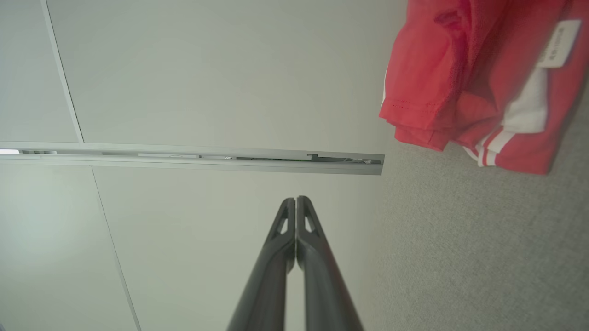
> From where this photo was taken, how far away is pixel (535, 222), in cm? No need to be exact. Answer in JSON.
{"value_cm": 14}
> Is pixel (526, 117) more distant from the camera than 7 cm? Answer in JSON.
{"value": true}
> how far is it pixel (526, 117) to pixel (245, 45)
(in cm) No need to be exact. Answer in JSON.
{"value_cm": 67}
